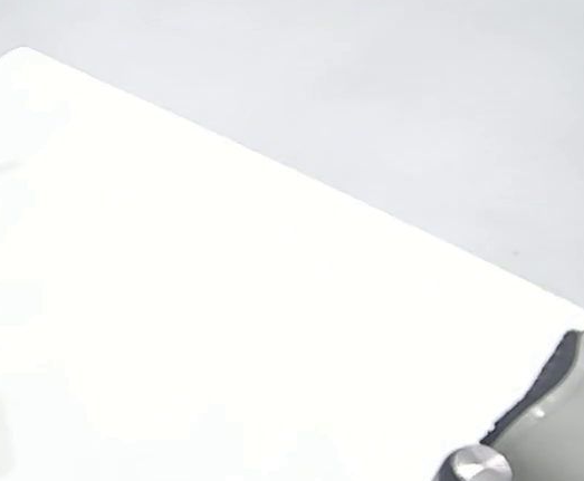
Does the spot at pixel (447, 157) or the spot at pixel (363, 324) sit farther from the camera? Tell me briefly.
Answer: The spot at pixel (447, 157), I'd say.
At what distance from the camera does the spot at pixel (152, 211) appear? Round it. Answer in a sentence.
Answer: Its depth is about 43 cm.
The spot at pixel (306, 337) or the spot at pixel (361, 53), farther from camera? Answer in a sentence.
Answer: The farther one is the spot at pixel (361, 53).
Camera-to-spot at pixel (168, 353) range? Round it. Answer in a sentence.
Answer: It's about 34 cm away.
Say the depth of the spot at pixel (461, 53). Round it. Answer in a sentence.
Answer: I'd estimate 148 cm.
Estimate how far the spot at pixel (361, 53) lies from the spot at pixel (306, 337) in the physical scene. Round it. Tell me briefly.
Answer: Roughly 138 cm.
